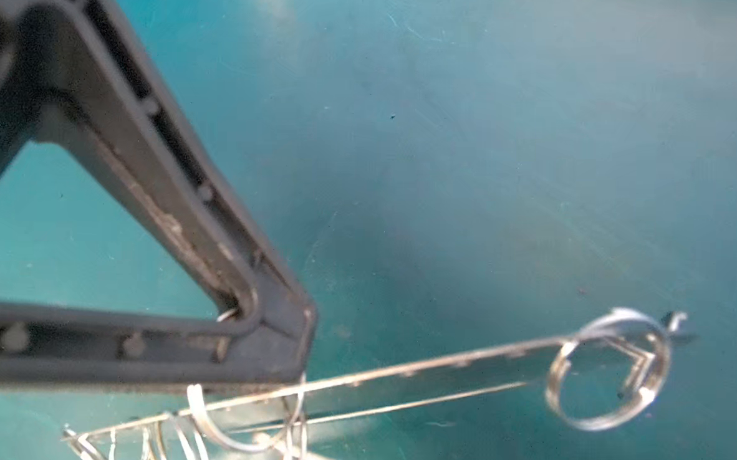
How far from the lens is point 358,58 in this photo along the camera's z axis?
31.7 centimetres

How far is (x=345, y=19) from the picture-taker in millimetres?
343

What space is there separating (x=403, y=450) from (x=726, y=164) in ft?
0.682

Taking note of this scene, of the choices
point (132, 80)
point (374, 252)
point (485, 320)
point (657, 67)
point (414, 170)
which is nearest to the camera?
point (132, 80)

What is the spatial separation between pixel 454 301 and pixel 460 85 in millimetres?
143

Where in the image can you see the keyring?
(559,390)

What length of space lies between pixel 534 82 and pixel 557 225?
9.9 cm

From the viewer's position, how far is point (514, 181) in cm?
25.3

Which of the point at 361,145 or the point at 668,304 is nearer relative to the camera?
the point at 668,304

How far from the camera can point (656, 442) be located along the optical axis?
0.186 metres

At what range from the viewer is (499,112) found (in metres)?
0.279

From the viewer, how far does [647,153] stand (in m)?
0.257

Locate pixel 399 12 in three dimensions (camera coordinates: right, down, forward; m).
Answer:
(0.019, -0.156, 0.339)

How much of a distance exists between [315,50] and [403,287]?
0.197 metres

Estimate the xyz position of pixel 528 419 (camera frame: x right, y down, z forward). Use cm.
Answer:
(6.4, 7.4, 19.1)

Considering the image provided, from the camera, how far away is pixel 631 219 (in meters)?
0.237

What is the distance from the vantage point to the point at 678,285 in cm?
21.9

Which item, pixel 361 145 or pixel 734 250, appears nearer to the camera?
pixel 734 250
